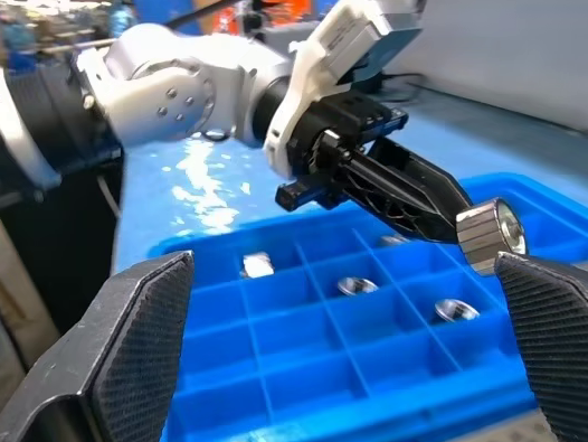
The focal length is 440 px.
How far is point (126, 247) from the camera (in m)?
0.429
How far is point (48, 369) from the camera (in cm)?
6.1
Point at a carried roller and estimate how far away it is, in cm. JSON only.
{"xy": [491, 233], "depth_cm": 18.2}
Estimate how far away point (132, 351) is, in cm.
6.8
